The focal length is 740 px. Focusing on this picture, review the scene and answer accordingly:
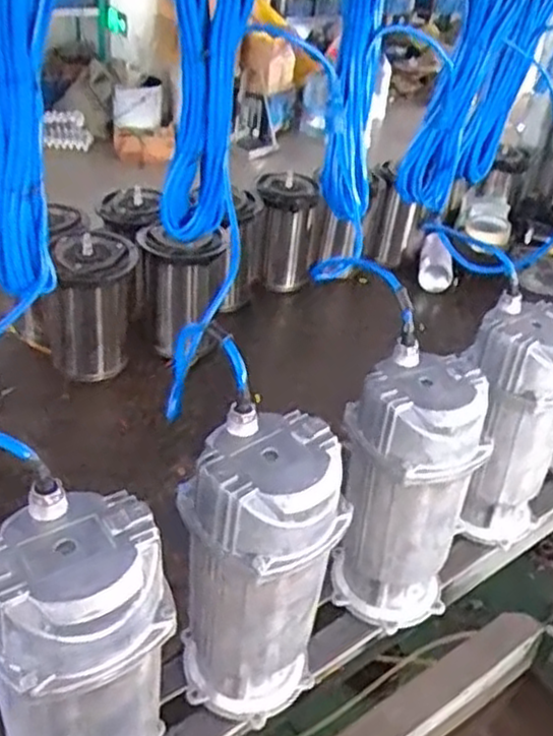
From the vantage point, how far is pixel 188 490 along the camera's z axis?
2.150 feet

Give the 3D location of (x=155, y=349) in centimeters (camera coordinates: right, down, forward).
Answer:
(-20.2, -3.2, 124.3)

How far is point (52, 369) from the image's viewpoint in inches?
48.48

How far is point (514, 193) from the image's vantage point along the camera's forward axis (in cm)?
173.9

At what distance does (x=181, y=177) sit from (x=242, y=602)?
1.592 feet

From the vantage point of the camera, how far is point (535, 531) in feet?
3.320

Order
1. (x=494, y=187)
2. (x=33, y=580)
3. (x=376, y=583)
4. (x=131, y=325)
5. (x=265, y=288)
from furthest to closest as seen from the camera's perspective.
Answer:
(x=494, y=187), (x=265, y=288), (x=131, y=325), (x=376, y=583), (x=33, y=580)

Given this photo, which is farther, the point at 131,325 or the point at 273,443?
the point at 131,325

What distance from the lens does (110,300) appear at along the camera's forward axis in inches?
44.10

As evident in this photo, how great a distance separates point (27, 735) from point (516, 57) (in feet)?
3.463

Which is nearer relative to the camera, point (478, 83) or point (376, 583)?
point (376, 583)

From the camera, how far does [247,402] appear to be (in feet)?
2.083

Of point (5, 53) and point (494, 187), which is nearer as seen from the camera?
point (5, 53)

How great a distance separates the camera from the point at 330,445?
64.5cm

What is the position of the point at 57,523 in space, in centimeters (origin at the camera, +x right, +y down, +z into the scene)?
(-15.9, 11.2, 55.0)

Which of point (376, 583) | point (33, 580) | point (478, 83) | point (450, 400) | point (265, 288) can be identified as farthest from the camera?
point (265, 288)

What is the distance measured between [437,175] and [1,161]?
662 mm

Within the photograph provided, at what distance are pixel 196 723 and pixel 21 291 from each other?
1.522ft

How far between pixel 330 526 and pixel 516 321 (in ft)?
1.218

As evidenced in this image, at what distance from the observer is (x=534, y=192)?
1839 mm

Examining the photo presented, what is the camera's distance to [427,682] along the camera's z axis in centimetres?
81.7

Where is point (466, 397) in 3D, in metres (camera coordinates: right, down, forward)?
(0.183, 0.029, 0.718)
